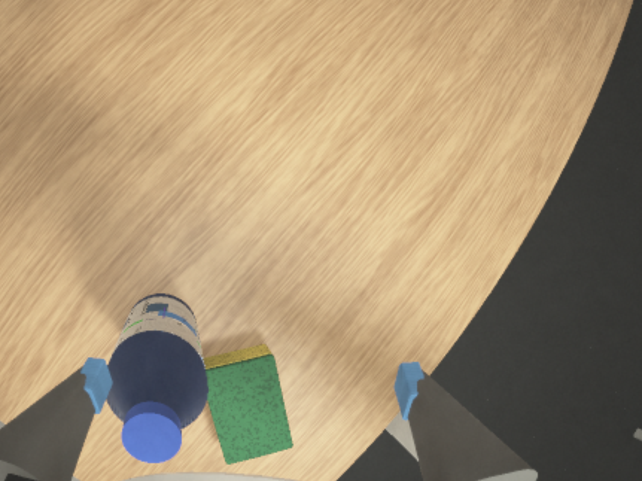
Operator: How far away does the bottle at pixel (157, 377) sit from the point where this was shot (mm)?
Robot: Maybe 210mm.
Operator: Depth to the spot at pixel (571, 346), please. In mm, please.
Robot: Approximately 1652mm.
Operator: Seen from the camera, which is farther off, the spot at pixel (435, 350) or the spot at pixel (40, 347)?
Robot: The spot at pixel (435, 350) is the farther one.
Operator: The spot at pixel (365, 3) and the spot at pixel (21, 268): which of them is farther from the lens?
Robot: The spot at pixel (365, 3) is more distant.
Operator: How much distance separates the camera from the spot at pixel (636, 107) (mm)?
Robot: About 1766mm from the camera.
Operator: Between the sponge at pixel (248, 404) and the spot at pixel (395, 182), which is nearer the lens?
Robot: It's the sponge at pixel (248, 404).
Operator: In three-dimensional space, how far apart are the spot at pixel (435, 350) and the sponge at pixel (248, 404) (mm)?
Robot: Looks like 227mm.
